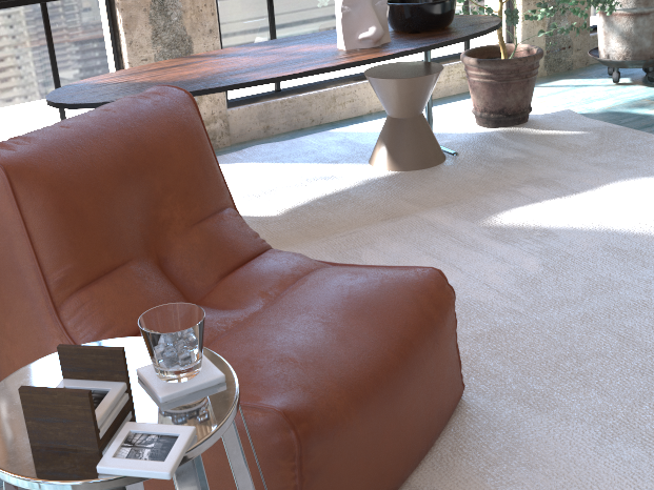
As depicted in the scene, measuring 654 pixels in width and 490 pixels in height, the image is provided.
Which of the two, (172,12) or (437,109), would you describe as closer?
(172,12)

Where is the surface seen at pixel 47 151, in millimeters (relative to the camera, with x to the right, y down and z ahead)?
(-593, -198, 1943)

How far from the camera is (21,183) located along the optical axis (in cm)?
187

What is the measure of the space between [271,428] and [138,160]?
757 mm

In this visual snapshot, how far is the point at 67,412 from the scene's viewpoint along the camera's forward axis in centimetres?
111

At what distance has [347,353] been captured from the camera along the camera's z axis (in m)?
1.89

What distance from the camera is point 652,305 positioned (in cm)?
269

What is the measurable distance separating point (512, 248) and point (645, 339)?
66 cm

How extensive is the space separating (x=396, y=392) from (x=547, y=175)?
6.78ft

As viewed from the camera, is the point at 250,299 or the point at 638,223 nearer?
the point at 250,299

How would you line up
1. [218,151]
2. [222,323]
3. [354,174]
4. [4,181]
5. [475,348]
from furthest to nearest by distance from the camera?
[218,151] > [354,174] > [475,348] > [222,323] > [4,181]

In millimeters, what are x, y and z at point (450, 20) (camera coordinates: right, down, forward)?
(512, -940, 3943)

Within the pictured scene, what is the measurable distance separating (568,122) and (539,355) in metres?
2.21

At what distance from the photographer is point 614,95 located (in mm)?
4846

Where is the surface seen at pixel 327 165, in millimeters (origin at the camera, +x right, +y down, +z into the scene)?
(-2, -348, 4094)

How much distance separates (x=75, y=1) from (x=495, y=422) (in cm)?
279

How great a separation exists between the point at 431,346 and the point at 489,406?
0.31 m

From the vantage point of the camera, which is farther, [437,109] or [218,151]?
[437,109]

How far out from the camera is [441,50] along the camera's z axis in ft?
16.6

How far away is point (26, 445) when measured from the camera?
1.15 meters

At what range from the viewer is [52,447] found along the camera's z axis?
114 centimetres

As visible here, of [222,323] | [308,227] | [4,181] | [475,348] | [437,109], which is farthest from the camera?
[437,109]

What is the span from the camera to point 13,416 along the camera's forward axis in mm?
1210
